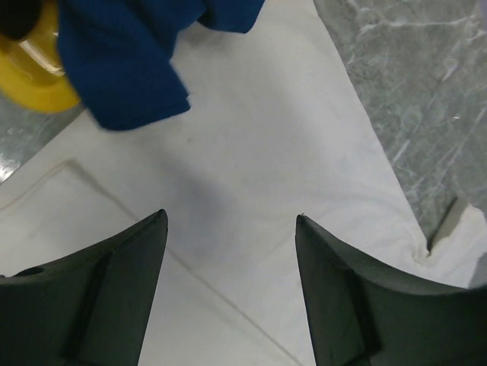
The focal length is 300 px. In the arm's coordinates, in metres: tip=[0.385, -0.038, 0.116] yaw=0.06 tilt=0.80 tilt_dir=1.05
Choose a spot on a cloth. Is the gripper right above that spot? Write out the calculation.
Cloth: pixel (116, 45)
Where the gripper would land: (174, 180)
Error right in the picture ≈ -0.044 m
Error up in the picture ≈ 0.082 m
Picture right, in the arm's axes = (cos(yaw), sin(yaw)) = (cos(0.06), sin(0.06)) = (0.998, 0.060)
Picture up, in the arm's axes = (-sin(yaw), cos(yaw)) = (-0.060, 0.998)
Move = error right × picture right + error up × picture up = -0.044 × (0.998, 0.060) + 0.082 × (-0.060, 0.998) = (-0.049, 0.079) m
New position = tip + move = (0.385, -0.038) + (-0.049, 0.079) = (0.336, 0.041) m
Distance to move = √((-0.049)² + 0.079²) = 0.093 m
Lined up (within 0.02 m)? 0.093 ≥ 0.02, so no
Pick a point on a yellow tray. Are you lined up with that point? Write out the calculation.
Yellow tray: pixel (33, 78)
Where the gripper would land: (174, 180)
Error right in the picture ≈ -0.079 m
Error up in the picture ≈ 0.067 m
Picture right, in the arm's axes = (cos(yaw), sin(yaw)) = (cos(0.06), sin(0.06)) = (0.998, 0.060)
Picture up, in the arm's axes = (-sin(yaw), cos(yaw)) = (-0.060, 0.998)
Move = error right × picture right + error up × picture up = -0.079 × (0.998, 0.060) + 0.067 × (-0.060, 0.998) = (-0.083, 0.062) m
New position = tip + move = (0.385, -0.038) + (-0.083, 0.062) = (0.302, 0.024) m
Distance to move = √((-0.083)² + 0.062²) = 0.104 m
Lined up (within 0.02 m)? 0.104 ≥ 0.02, so no
